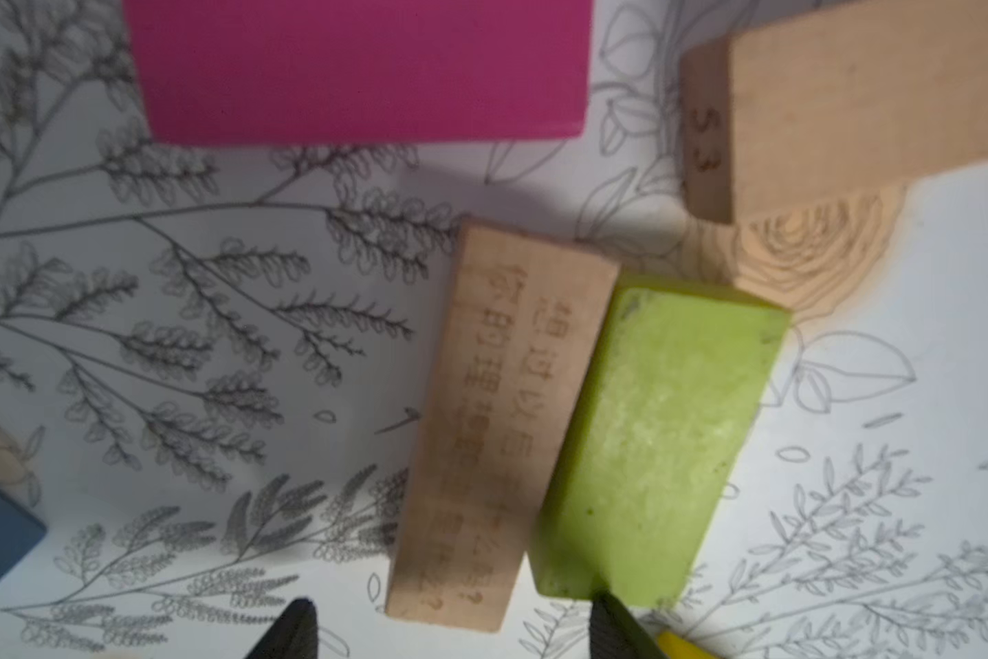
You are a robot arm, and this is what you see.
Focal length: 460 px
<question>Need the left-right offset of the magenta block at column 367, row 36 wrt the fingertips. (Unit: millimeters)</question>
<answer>10 millimeters left</answer>
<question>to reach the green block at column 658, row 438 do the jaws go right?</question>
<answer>yes</answer>
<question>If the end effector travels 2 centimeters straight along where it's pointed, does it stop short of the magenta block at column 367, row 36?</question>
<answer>no</answer>
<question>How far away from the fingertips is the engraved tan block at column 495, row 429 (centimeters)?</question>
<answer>4.2 centimeters</answer>
